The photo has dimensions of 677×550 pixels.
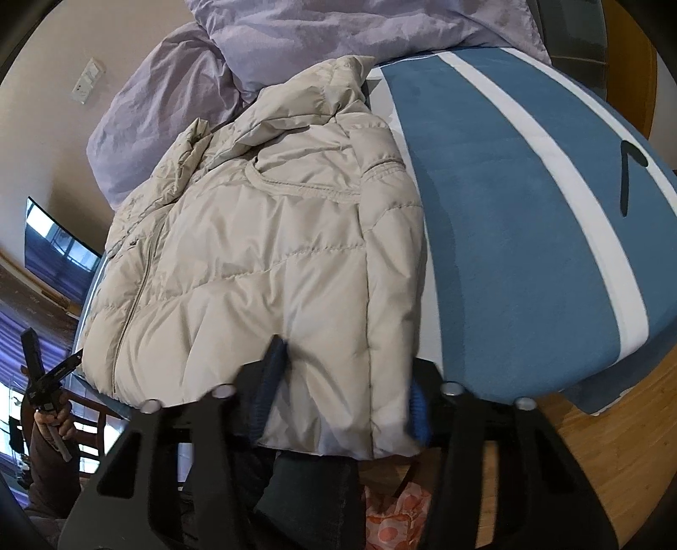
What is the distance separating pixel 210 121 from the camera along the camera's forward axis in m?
0.465

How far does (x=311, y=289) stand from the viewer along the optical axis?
108mm

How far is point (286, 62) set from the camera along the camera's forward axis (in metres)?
0.347

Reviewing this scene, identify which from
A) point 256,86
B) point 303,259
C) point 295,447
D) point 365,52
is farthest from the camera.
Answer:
point 256,86

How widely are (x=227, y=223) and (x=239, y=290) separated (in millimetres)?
66

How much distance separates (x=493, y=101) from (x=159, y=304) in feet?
1.195

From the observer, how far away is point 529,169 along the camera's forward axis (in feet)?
0.439

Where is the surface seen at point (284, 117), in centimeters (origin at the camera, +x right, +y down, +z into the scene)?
(-5.0, -14.9, 21.2)

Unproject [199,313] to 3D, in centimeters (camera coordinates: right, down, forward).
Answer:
(-8.2, 2.3, 13.8)

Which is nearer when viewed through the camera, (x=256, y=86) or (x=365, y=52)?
(x=365, y=52)

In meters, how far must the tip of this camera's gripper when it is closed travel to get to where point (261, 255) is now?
0.068

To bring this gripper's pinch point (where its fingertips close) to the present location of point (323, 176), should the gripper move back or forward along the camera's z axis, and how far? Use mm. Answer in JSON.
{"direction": "forward", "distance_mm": 32}

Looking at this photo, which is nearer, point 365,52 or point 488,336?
point 488,336

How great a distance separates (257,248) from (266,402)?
3.77 inches

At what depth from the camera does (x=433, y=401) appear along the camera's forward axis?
71 millimetres

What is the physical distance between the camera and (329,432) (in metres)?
0.082

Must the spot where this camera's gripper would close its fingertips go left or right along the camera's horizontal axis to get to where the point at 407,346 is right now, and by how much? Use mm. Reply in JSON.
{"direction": "right", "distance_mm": 24}

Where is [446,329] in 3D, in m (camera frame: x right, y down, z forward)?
(0.053, 0.027, 0.116)

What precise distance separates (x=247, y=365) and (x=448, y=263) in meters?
0.110

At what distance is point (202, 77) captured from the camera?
15.59 inches

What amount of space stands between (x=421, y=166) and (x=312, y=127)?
0.103m

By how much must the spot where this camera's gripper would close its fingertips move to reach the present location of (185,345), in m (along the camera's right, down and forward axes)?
(-0.091, 0.005, 0.002)

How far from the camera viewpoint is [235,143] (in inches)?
9.23

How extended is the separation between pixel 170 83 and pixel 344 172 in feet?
1.886

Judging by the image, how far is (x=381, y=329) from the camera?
0.092 meters

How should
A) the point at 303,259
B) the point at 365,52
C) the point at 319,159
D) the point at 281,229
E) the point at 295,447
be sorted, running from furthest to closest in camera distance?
1. the point at 365,52
2. the point at 319,159
3. the point at 281,229
4. the point at 303,259
5. the point at 295,447

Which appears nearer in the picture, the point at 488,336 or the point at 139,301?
the point at 488,336
